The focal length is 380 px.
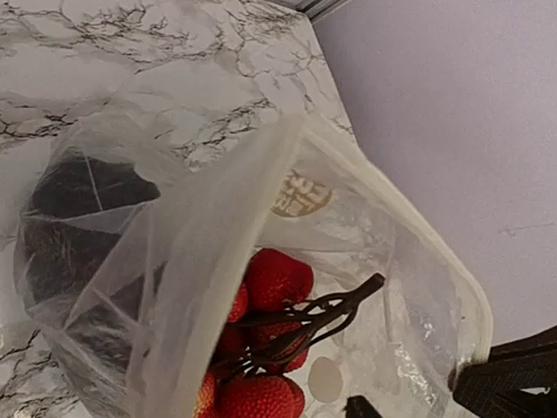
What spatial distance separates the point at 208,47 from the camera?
396 millimetres

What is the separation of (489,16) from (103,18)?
1.609 ft

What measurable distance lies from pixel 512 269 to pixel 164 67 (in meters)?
0.518

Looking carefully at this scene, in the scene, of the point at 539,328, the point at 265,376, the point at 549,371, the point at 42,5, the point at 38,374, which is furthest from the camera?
the point at 539,328

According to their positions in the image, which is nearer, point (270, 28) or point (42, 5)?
point (42, 5)

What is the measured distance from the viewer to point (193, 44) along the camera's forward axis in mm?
380

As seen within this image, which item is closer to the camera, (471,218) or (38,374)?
(38,374)

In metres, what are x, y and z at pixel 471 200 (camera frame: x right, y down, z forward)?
(0.279, -0.013, 0.502)

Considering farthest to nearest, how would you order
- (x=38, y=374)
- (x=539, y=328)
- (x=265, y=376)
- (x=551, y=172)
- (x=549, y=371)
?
(x=539, y=328), (x=551, y=172), (x=38, y=374), (x=265, y=376), (x=549, y=371)

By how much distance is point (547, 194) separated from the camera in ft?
1.406

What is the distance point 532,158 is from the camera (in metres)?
0.435

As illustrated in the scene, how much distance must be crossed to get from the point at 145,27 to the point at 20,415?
0.358 meters

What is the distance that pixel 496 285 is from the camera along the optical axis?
490mm

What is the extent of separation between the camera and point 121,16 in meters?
0.321

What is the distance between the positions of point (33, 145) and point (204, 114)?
6.87 inches

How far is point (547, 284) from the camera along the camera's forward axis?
0.439 meters

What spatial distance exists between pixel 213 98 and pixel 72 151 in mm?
168

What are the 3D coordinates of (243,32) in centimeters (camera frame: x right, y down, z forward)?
(-4.3, -22.6, 44.7)

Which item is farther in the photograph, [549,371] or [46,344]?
[46,344]

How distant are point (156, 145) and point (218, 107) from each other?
0.304ft

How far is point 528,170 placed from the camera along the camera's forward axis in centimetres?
44.2

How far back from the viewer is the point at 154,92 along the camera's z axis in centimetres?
32.8

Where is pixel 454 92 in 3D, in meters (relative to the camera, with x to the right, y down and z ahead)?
(0.255, -0.168, 0.493)
